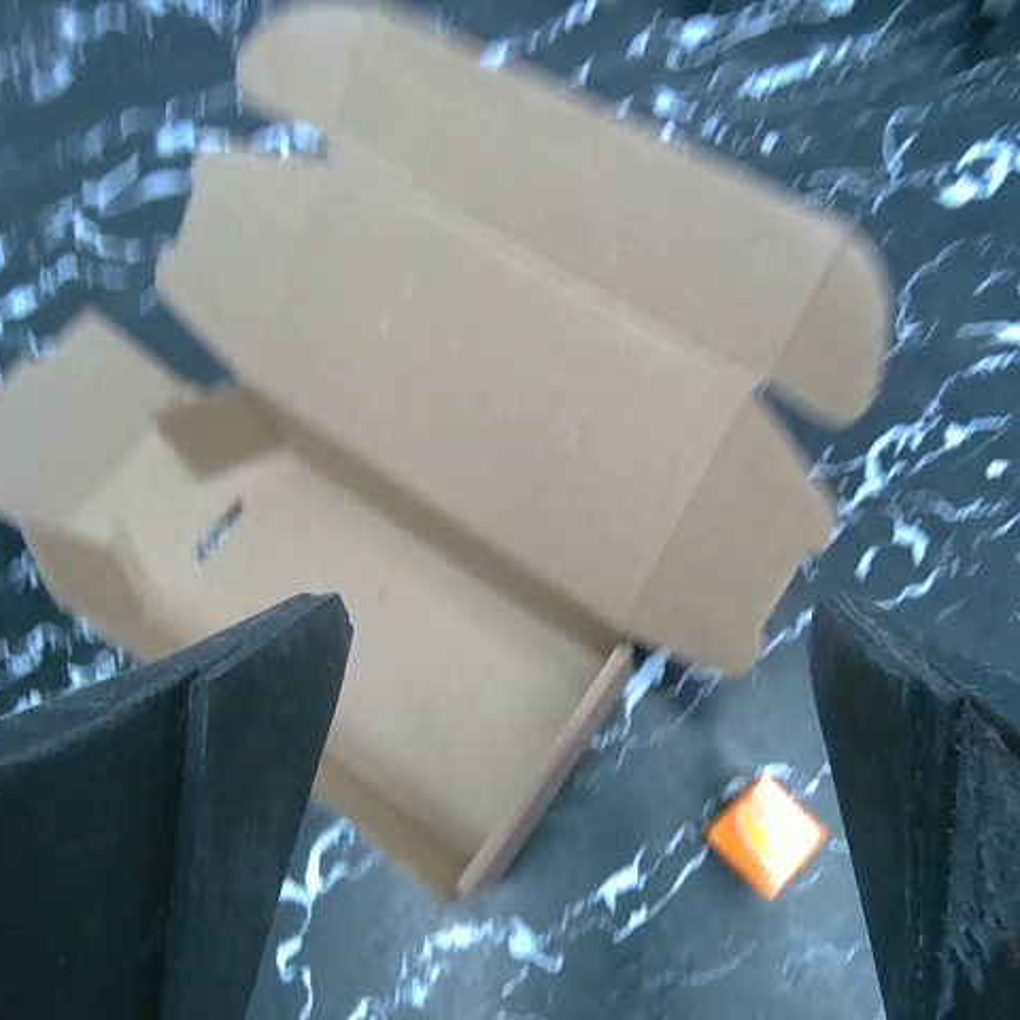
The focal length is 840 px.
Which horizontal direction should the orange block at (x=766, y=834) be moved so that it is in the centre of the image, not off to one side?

left

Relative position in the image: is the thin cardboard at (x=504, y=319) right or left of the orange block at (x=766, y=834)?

left

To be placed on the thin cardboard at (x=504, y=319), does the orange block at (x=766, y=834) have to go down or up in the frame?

up

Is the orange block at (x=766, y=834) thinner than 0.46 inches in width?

nope

